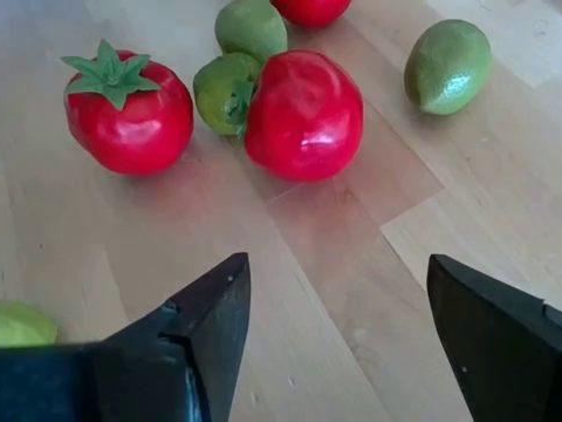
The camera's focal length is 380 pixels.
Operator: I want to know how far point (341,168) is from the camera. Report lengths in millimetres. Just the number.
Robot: 203
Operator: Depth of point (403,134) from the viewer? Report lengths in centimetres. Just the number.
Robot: 23.5
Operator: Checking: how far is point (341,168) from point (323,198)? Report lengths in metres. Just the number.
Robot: 0.025
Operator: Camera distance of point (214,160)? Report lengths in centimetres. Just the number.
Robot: 24.7
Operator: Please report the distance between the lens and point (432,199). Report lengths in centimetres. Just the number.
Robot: 21.1
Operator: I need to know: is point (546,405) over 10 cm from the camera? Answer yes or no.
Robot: No
